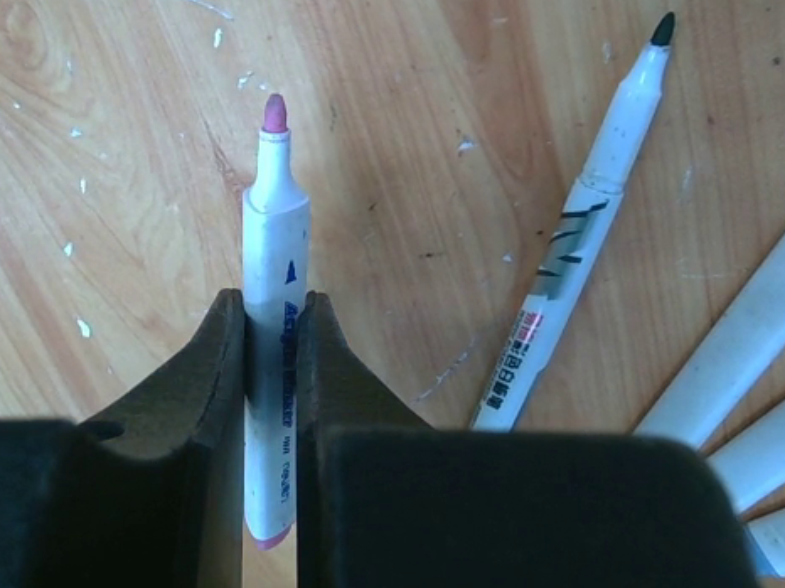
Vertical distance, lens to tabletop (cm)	13.9
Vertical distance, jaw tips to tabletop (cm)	1.9
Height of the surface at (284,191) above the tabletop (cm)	3.5
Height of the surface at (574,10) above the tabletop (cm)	0.0
